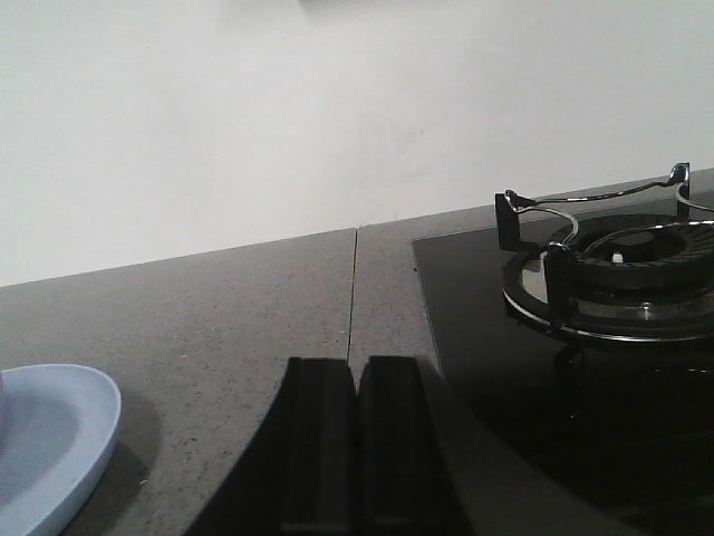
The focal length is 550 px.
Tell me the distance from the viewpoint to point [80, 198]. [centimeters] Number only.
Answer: 67.6
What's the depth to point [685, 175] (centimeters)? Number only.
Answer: 47.3
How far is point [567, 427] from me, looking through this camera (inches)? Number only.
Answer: 10.7
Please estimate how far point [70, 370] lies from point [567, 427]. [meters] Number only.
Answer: 0.309
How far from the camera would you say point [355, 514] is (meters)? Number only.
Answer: 0.071
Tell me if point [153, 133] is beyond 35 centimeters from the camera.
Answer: yes
